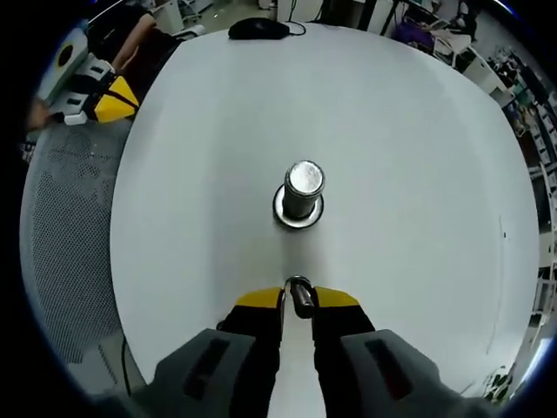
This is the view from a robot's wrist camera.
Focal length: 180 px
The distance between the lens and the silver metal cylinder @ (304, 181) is 8.0 centimeters.
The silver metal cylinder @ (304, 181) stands 6.8 centimeters high.
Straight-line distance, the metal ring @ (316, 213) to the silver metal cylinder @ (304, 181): 5.1 centimeters.
